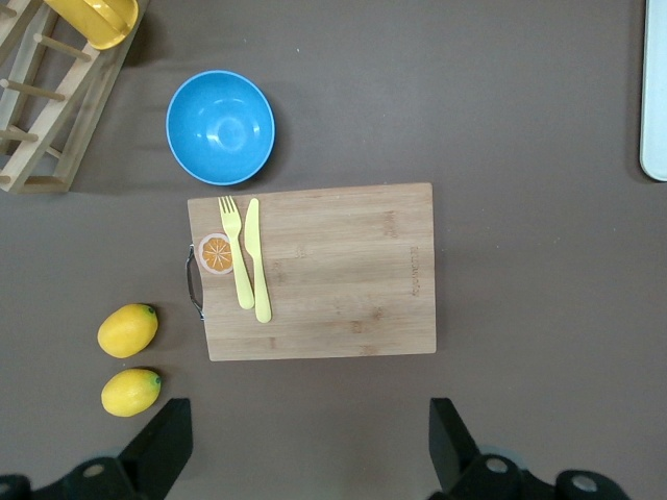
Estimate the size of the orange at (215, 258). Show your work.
Real size ≈ 5.6 cm
Endpoints: (215, 233), (215, 273)
Size in the image = 273 − 233 = 40 px
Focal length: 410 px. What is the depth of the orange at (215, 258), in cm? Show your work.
Distance = focal length × real size ÷ size in the image = 410 × 5.6 ÷ 40 = 57.4 cm
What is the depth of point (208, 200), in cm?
55.2
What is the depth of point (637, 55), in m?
0.495
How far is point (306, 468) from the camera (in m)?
0.633
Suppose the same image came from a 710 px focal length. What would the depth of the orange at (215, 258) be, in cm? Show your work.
Distance = focal length × real size ÷ size in the image = 710 × 5.6 ÷ 40 = 99.4 cm
